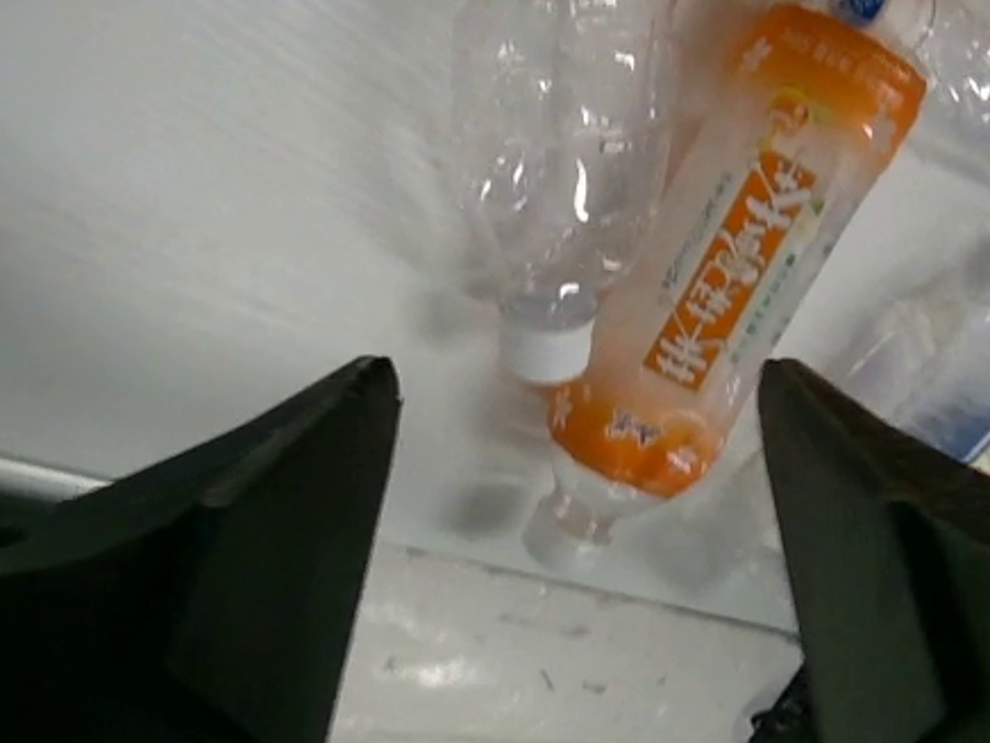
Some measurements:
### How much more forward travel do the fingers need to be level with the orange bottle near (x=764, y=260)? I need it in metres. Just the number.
0.107

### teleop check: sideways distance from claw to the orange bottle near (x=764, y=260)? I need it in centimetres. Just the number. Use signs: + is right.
+5.8

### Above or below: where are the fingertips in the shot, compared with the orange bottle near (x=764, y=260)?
below

